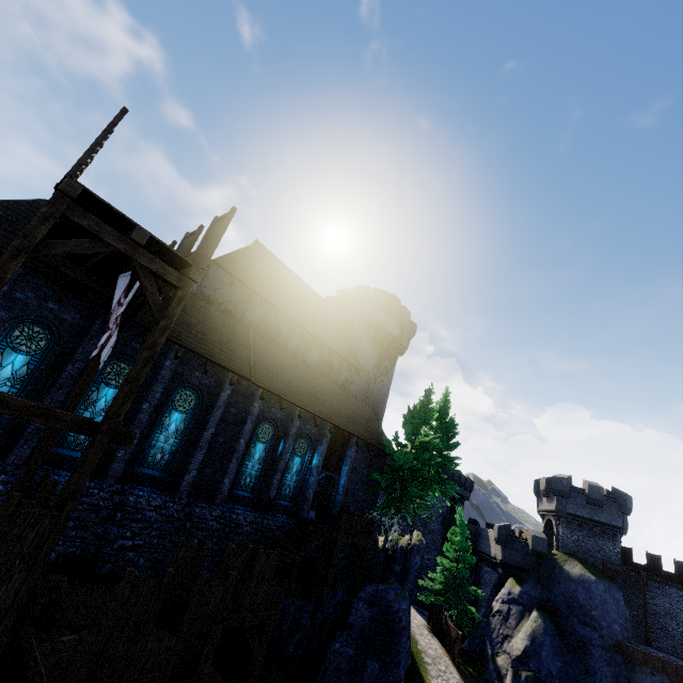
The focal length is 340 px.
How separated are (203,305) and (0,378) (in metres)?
8.36

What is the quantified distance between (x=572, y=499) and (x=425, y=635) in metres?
18.8

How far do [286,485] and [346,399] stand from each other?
8.06 metres

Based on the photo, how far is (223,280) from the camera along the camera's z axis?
20781mm

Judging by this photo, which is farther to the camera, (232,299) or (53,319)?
(232,299)

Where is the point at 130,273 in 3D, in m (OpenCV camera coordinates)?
(-6.46, -2.08, 10.47)

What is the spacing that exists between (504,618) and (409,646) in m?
15.7

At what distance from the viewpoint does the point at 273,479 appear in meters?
18.7

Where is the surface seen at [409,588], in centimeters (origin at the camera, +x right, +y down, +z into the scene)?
(491, 1791, 2475)

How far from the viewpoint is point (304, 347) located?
25594 mm

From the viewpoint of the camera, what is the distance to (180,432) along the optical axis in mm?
15516

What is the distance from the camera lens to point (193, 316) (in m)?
16.8

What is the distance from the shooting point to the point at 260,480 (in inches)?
730

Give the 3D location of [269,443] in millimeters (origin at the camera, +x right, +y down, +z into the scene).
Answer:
(-4044, 5722, 19172)

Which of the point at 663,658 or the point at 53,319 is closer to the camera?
the point at 53,319

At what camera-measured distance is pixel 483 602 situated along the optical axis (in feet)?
125

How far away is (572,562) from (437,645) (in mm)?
14164

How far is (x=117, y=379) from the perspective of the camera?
1374 centimetres

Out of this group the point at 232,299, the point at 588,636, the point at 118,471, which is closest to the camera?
the point at 118,471

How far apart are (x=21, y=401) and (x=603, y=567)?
42070mm

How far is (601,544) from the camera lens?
3197cm

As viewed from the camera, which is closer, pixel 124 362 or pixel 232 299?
pixel 124 362

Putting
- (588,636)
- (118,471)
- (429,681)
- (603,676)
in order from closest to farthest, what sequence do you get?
(118,471)
(429,681)
(603,676)
(588,636)
